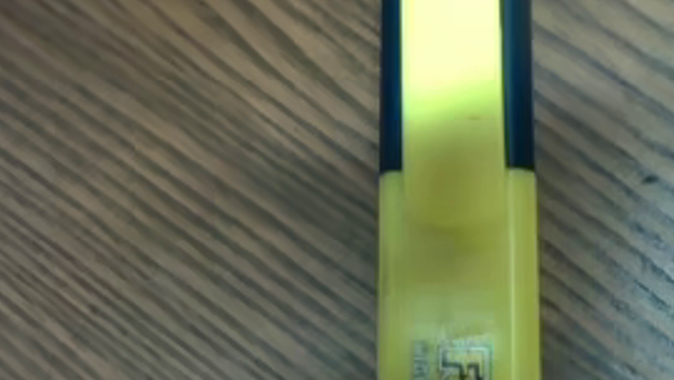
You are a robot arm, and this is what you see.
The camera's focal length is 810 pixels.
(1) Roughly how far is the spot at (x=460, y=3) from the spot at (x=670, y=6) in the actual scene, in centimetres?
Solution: ~3.8 centimetres
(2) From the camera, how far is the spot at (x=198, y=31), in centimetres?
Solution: I'd estimate 15.1 centimetres.
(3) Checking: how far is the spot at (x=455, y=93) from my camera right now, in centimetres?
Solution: Roughly 12.0 centimetres.
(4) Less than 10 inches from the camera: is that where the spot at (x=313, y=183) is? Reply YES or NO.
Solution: YES.
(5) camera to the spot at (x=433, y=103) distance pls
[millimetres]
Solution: I'd estimate 121 millimetres.
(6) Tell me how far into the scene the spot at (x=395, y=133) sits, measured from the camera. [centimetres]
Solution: Roughly 12.1 centimetres from the viewpoint.
